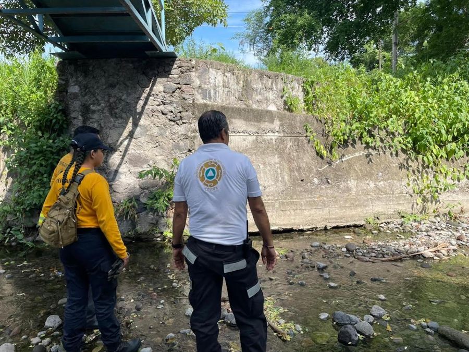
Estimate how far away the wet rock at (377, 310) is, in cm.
318.0
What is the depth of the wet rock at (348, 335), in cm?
272.9
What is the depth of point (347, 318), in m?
3.04
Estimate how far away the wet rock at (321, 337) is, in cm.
281.6
